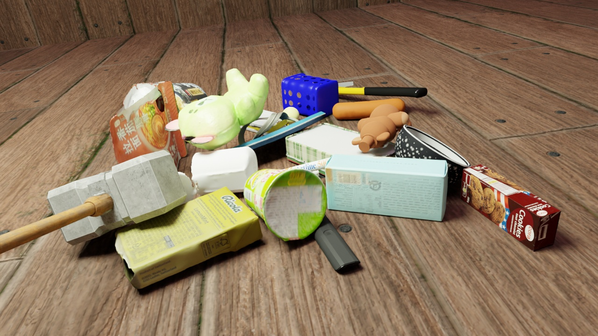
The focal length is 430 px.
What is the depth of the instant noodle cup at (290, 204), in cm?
61.7
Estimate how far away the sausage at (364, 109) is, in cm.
97.5
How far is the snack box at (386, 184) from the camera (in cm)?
63.4
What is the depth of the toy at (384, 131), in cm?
72.5
